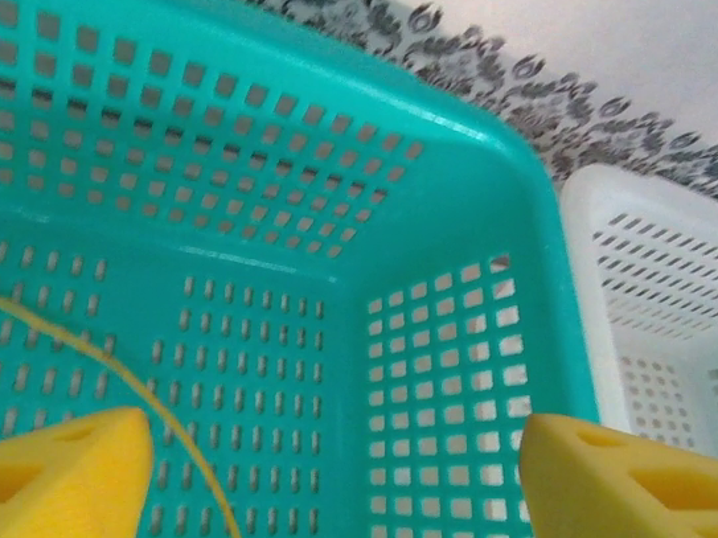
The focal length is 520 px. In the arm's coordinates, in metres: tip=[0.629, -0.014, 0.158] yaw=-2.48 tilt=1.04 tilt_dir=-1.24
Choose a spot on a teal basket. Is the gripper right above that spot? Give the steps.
Teal basket: pixel (311, 243)
Going straight down, the gripper lands at: (171, 483)
Error right in the image: about 0.042 m
Error up in the image: about 0.100 m
Image right, in the arm's axes = (cos(yaw), sin(yaw)) = (cos(-2.48), sin(-2.48)) = (-0.789, -0.614)
Image up, in the arm's axes = (-sin(yaw), cos(yaw)) = (0.614, -0.789)
Move = error right * image right + error up * image up = 0.042 * (-0.789, -0.614) + 0.100 * (0.614, -0.789) = (0.028, -0.105) m
New position = tip + move = (0.629, -0.014) + (0.028, -0.105) = (0.657, -0.119) m
Distance to move = sqrt(0.028^2 + (-0.105)^2) = 0.109 m
Lined up (within 0.02 m)? 0.109 >= 0.02, so no
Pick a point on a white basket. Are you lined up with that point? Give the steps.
White basket: pixel (667, 261)
Going straight down, the gripper lands at: (171, 483)
Error right in the image: about 0.225 m
Error up in the image: about 0.112 m
Image right, in the arm's axes = (cos(yaw), sin(yaw)) = (cos(-2.48), sin(-2.48)) = (-0.789, -0.614)
Image up, in the arm's axes = (-sin(yaw), cos(yaw)) = (0.614, -0.789)
Move = error right * image right + error up * image up = 0.225 * (-0.789, -0.614) + 0.112 * (0.614, -0.789) = (-0.109, -0.227) m
New position = tip + move = (0.629, -0.014) + (-0.109, -0.227) = (0.520, -0.241) m
Distance to move = sqrt((-0.109)^2 + (-0.227)^2) = 0.252 m
Lined up (within 0.02 m)? 0.252 >= 0.02, so no
